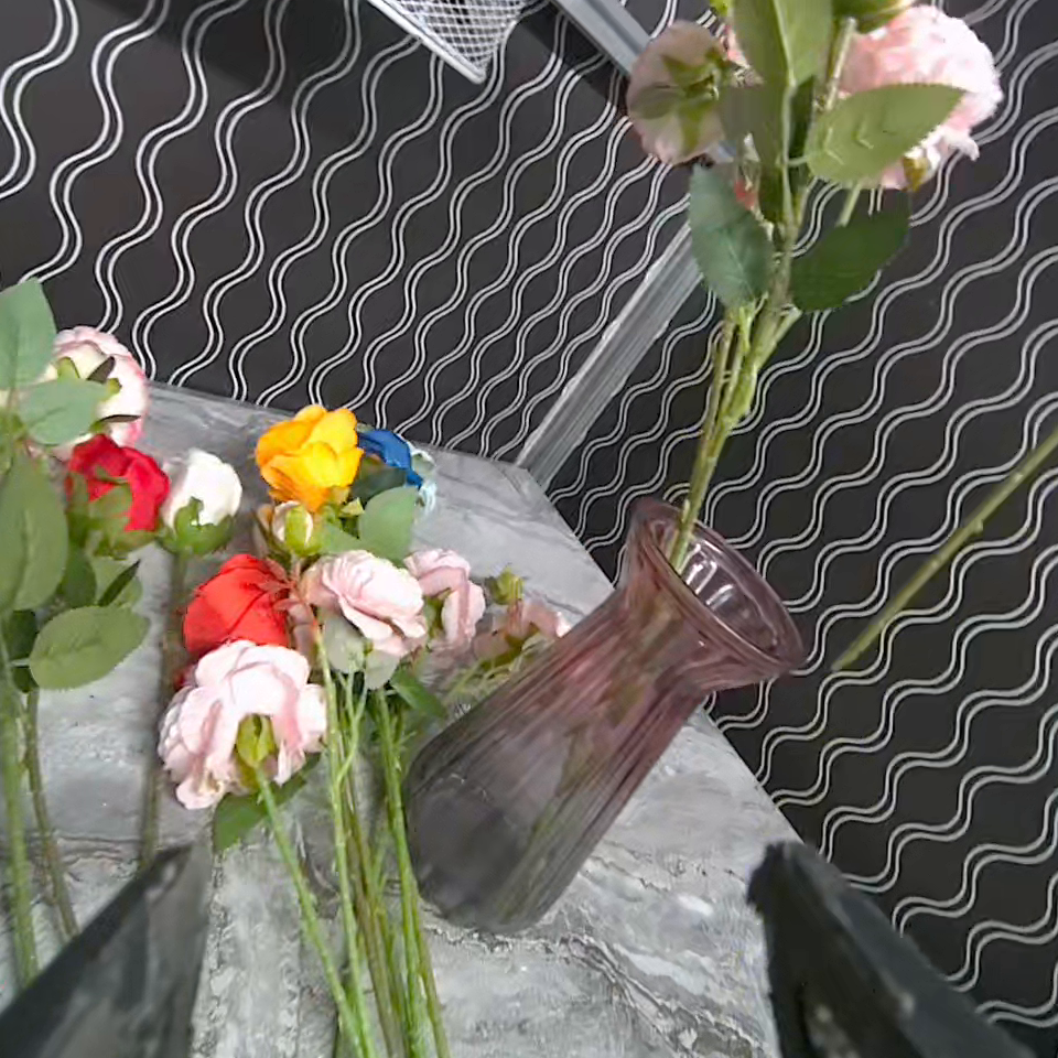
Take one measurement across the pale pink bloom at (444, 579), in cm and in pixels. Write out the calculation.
Physical size: about 6.4 cm
Endpoints: (429, 549), (473, 634)
Size in pixels = sqrt((473 - 429)^2 + (634 - 549)^2) = 96 px
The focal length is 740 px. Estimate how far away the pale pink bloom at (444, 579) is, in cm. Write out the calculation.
Depth = focal length * physical size / size in pixels = 740 * 6.4 / 96 = 49.3 cm
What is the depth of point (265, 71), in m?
0.512
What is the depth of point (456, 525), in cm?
70.1
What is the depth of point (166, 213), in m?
0.536
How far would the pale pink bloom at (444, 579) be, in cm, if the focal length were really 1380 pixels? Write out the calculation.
Depth = focal length * physical size / size in pixels = 1380 * 6.4 / 96 = 92.0 cm
